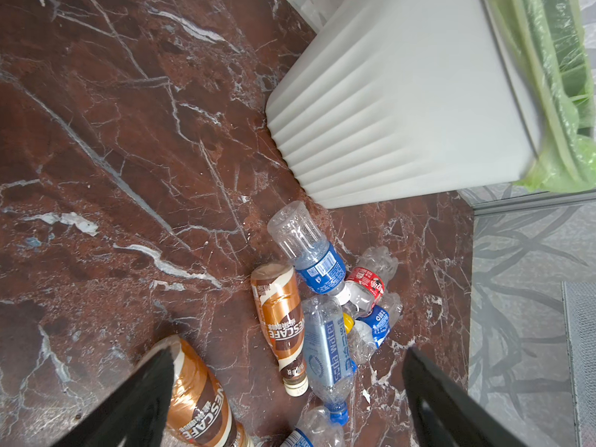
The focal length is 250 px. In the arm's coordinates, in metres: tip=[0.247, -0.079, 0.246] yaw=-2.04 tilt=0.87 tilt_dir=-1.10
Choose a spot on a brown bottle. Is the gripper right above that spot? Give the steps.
Brown bottle: at (202, 422)
Where the gripper would land: (163, 306)
Offset right in the picture ≈ 0.031 m
Offset up in the picture ≈ -0.097 m
Picture right, in the arm's axes = (cos(yaw), sin(yaw)) = (cos(-2.04), sin(-2.04)) = (-0.452, -0.892)
Picture up, in the arm's axes = (-sin(yaw), cos(yaw)) = (0.892, -0.452)
Move = offset right × picture right + offset up × picture up = 0.031 × (-0.452, -0.892) + (-0.097) × (0.892, -0.452) = (-0.101, 0.016) m
Target = tip + move = (0.247, -0.079) + (-0.101, 0.016) = (0.146, -0.063) m
Length of the move = √((-0.101)² + 0.016²) = 0.102 m
Lined up (within 0.02 m)? 0.102 ≥ 0.02, so no
